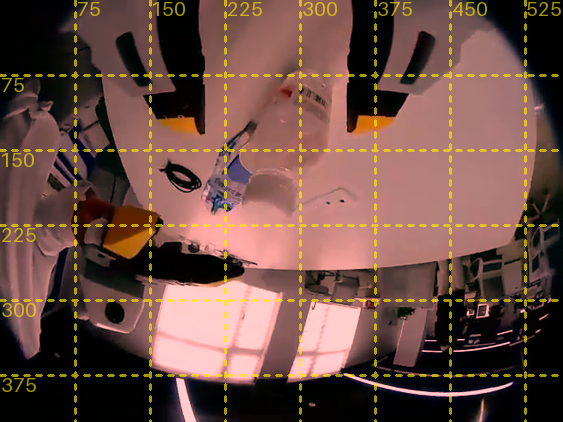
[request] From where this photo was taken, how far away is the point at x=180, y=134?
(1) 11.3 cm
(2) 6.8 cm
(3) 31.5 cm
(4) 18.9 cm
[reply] (3) 31.5 cm
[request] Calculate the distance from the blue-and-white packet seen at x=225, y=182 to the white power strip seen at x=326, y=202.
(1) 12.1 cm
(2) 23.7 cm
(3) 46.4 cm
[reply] (2) 23.7 cm
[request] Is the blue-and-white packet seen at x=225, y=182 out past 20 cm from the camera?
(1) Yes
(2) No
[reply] (1) Yes
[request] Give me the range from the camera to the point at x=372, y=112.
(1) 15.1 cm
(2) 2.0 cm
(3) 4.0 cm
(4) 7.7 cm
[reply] (4) 7.7 cm
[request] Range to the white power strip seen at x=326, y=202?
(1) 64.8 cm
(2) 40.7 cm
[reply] (2) 40.7 cm
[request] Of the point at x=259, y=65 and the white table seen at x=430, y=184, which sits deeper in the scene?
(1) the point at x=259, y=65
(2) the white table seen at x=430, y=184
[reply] (2) the white table seen at x=430, y=184
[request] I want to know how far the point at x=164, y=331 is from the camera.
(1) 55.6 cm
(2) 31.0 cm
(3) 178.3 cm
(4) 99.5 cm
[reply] (3) 178.3 cm
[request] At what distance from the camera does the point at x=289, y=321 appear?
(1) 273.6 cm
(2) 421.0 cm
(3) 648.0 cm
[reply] (1) 273.6 cm
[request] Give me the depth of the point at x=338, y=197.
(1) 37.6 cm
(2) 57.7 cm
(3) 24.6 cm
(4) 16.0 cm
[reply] (1) 37.6 cm
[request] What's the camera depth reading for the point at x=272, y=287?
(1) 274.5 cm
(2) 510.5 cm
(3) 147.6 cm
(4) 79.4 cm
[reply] (1) 274.5 cm
